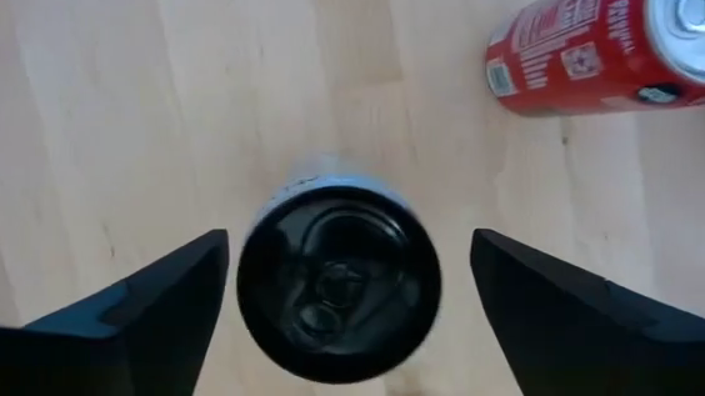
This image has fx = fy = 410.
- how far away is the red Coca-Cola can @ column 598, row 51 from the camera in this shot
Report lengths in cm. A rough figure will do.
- Looks like 15 cm.
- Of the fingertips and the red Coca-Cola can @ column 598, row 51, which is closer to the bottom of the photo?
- The fingertips are closer to the bottom edge than the red Coca-Cola can @ column 598, row 51.
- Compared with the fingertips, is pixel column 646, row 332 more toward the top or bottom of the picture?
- Pixel column 646, row 332 is nearer the bottom of the picture than the fingertips.
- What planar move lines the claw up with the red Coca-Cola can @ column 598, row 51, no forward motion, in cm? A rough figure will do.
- Move 10 cm right and 5 cm up to align with the red Coca-Cola can @ column 598, row 51.
